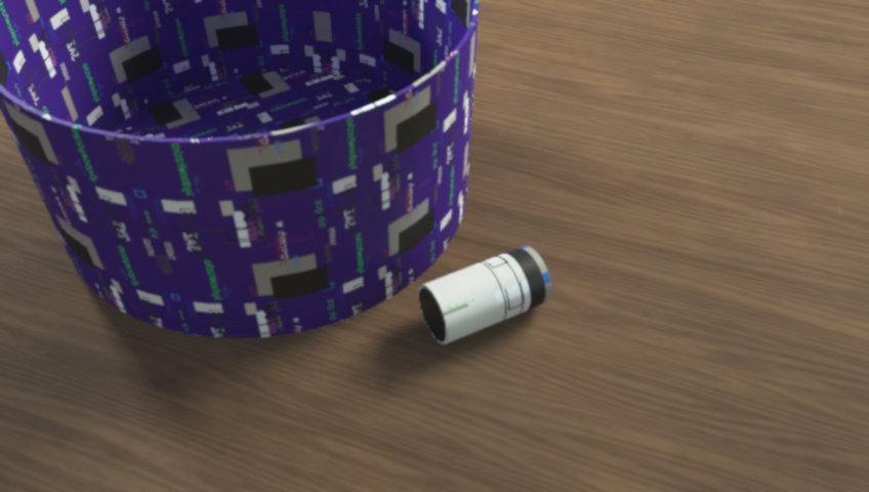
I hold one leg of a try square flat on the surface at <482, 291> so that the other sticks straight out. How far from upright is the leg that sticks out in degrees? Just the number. 30
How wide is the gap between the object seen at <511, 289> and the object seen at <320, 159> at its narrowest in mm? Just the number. 15
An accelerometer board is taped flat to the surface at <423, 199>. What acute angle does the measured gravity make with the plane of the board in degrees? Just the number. 0
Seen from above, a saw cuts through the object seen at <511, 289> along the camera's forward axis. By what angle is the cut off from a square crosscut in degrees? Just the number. 28
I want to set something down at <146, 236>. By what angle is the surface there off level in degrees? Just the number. 90
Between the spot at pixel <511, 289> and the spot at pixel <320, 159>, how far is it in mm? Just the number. 98
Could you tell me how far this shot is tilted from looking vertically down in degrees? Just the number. 45
